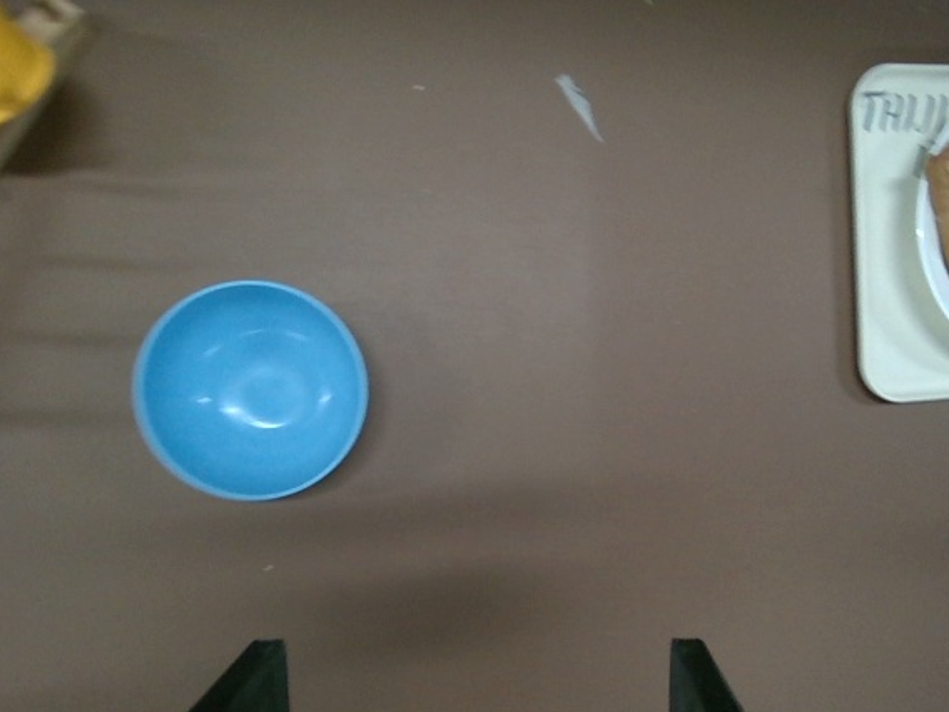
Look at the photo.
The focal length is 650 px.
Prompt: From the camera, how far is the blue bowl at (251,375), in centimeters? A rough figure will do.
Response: 43 centimeters

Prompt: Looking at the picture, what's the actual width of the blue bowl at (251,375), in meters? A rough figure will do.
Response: 0.14 meters

